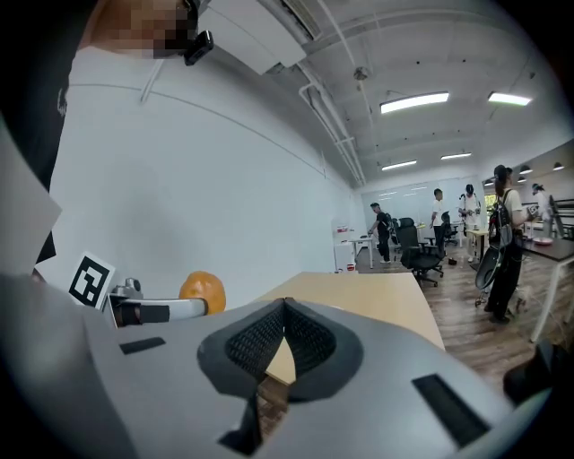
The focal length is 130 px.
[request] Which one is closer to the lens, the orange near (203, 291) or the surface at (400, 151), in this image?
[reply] the orange near (203, 291)
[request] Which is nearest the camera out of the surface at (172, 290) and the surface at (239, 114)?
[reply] the surface at (172, 290)
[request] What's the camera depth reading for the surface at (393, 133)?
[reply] 270.8 cm
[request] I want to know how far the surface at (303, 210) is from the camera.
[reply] 152.2 cm
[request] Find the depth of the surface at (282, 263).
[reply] 112.5 cm
